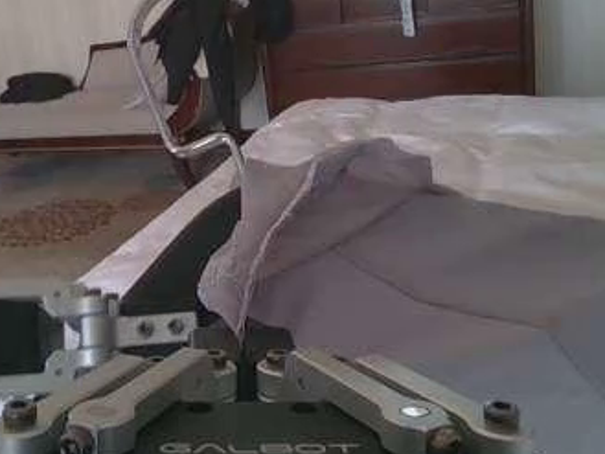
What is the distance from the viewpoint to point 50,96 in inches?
158.17

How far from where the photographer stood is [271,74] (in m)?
3.369

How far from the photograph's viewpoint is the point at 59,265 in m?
2.670

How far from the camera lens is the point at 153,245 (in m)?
1.038

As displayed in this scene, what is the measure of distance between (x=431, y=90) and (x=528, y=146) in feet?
6.192

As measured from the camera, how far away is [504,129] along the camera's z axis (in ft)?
4.794

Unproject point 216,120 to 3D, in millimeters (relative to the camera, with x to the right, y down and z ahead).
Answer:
(-407, -503, 3343)

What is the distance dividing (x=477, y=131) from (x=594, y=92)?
227.5 cm

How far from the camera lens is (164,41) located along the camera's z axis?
3.145 m

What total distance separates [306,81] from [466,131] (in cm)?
194.4

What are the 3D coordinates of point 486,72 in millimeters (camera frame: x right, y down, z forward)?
(759, -650, 3097)

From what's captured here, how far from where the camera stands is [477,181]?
1189mm

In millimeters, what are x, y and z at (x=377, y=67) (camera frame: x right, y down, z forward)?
(327, -710, 3212)

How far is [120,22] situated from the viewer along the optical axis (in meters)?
3.963

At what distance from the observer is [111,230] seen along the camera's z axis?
297.3cm
